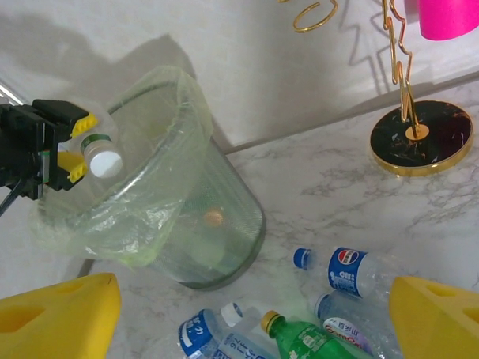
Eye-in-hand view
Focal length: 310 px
### Should an alarm that triggers when the blue Pepsi label located at (345,260) is left of the gripper in the camera view stay silent?
(A) yes (B) no
A

### Would the left arm have the shorter reach to the blue Pepsi label located at (345,260), if arms stood at the photo's left and right edges?
(A) yes (B) no
B

